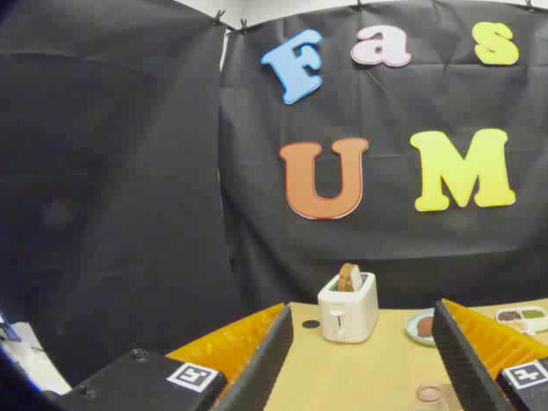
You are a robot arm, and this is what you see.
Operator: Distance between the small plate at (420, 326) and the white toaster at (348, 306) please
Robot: About 21.3 cm
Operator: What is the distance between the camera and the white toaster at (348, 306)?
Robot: About 63.2 cm
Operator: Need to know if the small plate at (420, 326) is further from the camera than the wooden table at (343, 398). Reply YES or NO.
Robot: YES
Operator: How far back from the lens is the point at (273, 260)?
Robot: About 103.4 cm
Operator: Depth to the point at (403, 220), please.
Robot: About 83.1 cm
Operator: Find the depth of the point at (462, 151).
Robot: About 75.4 cm
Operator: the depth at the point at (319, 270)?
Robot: About 95.0 cm
